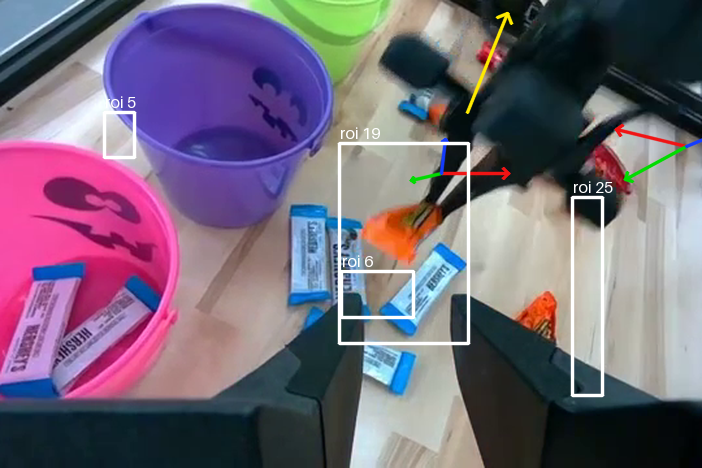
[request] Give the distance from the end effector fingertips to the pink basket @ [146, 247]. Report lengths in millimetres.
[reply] 245 millimeters.
